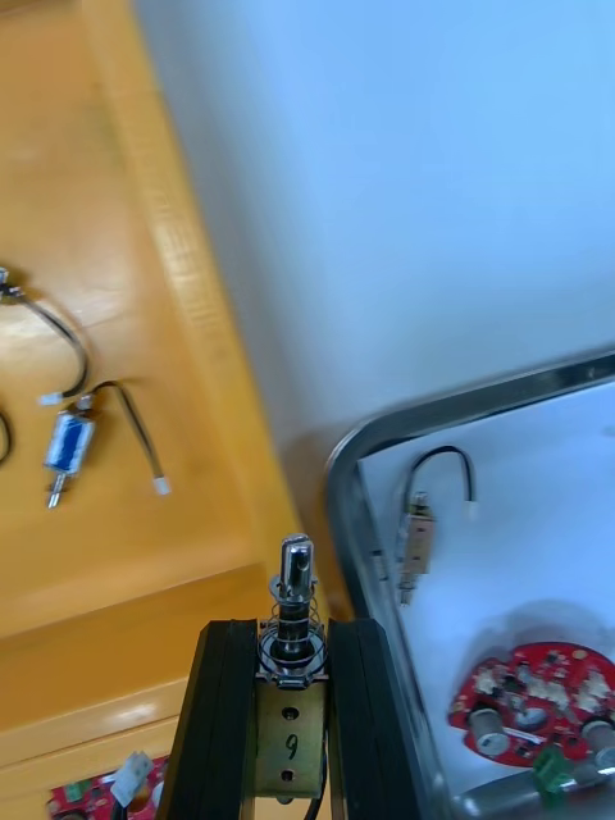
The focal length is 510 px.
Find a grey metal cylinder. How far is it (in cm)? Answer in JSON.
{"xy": [487, 730], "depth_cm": 25.7}
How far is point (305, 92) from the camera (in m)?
0.22
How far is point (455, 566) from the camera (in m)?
0.26
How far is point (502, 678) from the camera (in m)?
0.26
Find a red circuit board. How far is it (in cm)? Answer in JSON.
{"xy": [560, 689], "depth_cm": 26.1}
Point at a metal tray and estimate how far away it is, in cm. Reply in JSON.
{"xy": [547, 411], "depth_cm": 24.9}
